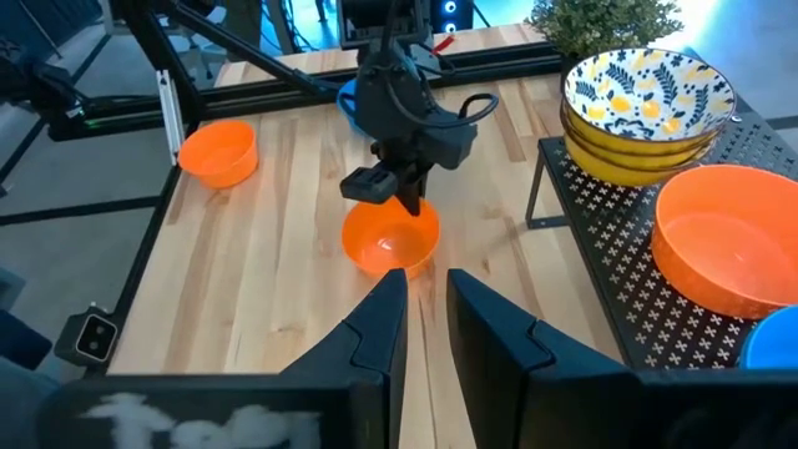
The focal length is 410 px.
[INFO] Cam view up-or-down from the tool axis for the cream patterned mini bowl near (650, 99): Up.
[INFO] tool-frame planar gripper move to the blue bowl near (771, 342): 20.3 cm right and 8.9 cm down.
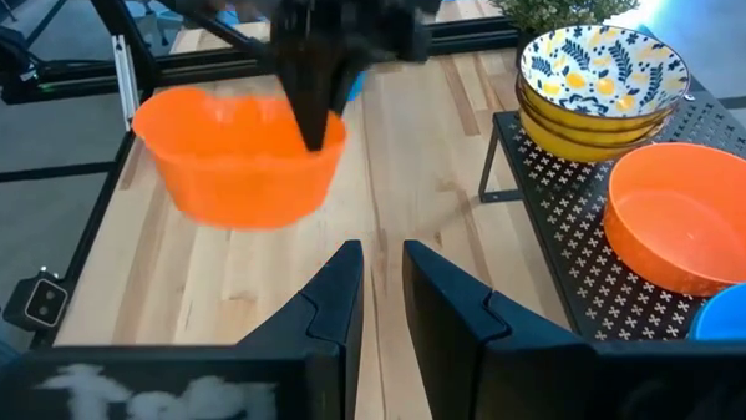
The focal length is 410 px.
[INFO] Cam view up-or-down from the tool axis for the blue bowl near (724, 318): Down.
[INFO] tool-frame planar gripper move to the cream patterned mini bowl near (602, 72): 21.3 cm right and 3.1 cm up.
